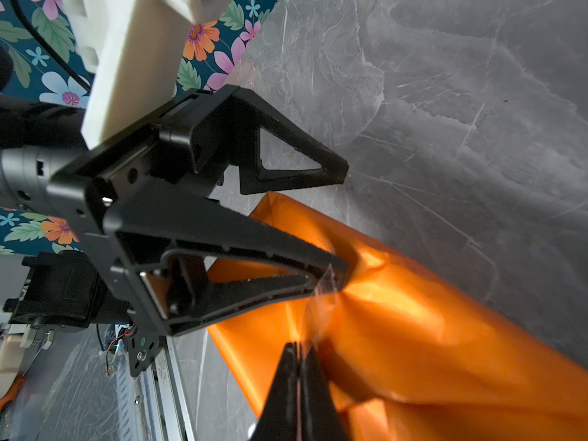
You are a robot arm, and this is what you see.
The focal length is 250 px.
The z-distance from the camera to the point at (230, 294) is 108 millimetres.
The range from the camera to the point at (382, 392) is 73 millimetres.
The point at (207, 59) has a depth from the camera of 560 millimetres.
The distance from the camera to the point at (66, 204) is 80 millimetres.
The point at (375, 20) has a depth from the camera of 318 millimetres.
The vector from the point at (375, 20) to the point at (207, 59) has a length of 403 millimetres.
